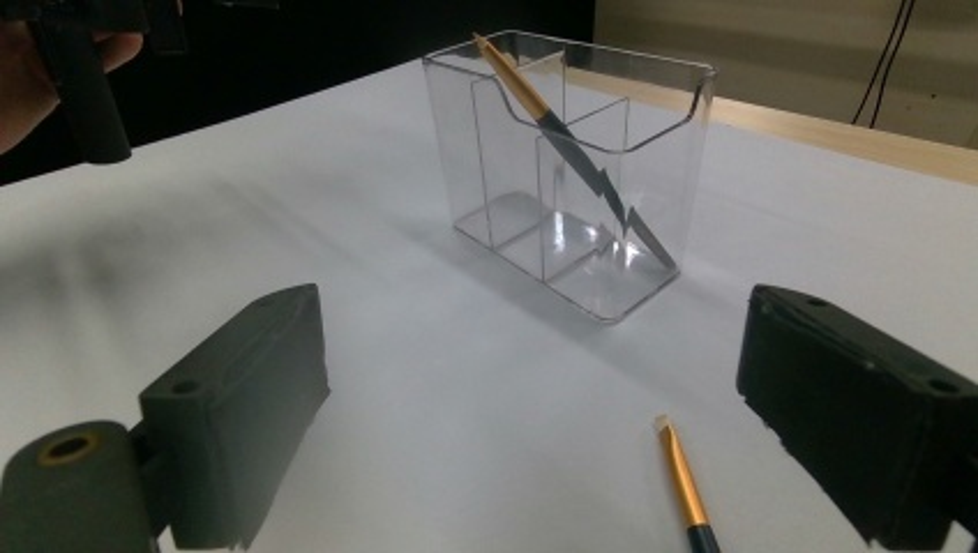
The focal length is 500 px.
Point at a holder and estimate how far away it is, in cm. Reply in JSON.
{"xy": [591, 236], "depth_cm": 20.7}
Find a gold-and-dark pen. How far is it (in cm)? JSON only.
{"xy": [690, 505], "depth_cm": 15.5}
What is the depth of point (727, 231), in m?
0.28
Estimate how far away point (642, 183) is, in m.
0.19
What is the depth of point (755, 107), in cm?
45.6
